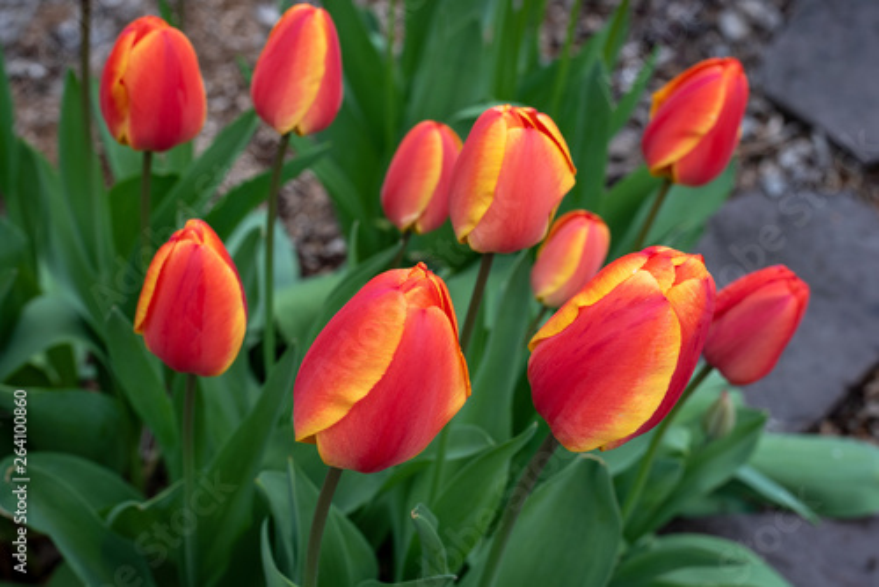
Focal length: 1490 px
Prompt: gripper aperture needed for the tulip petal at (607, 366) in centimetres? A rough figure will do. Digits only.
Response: 4

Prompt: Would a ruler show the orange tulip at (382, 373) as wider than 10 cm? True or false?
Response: false

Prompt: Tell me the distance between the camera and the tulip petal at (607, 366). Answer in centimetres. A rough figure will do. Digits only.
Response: 45

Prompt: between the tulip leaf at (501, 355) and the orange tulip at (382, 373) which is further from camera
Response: tulip leaf

